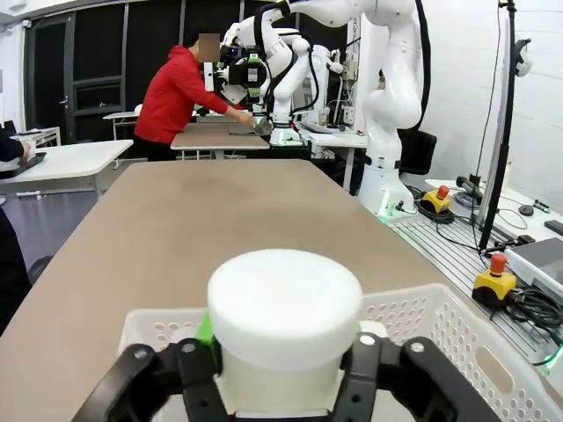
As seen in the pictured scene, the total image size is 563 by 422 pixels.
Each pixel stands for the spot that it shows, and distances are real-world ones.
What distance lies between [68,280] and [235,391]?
0.374m

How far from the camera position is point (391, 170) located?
925mm

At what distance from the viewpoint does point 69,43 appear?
11.562 feet

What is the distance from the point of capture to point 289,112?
6.503ft

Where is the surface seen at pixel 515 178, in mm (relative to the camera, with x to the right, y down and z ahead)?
(1994, -327, 2164)

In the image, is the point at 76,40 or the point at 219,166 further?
the point at 76,40

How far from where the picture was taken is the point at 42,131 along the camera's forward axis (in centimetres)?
300.4

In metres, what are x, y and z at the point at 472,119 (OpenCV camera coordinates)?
(1.845, -0.936, 2.569)

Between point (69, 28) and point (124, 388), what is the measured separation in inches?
213.43

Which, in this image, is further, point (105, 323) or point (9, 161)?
point (9, 161)

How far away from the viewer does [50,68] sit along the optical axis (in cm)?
362.5

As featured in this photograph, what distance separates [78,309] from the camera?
310 millimetres

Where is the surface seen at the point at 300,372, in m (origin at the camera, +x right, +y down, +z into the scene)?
(0.006, 0.047, 0.088)

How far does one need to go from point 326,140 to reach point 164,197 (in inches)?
61.71

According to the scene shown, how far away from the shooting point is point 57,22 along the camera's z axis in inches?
131.43

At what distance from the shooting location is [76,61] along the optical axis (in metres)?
3.690

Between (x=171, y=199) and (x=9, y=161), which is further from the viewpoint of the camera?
(x=9, y=161)

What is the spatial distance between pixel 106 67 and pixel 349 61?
372.2 cm

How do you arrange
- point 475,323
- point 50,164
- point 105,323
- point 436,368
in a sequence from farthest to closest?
point 50,164 > point 105,323 > point 475,323 > point 436,368

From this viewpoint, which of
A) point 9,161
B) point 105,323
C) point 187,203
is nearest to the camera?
point 105,323

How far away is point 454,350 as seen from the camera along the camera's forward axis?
245 millimetres

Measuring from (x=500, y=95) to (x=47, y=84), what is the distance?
5893 mm

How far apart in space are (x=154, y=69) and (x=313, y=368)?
4847mm
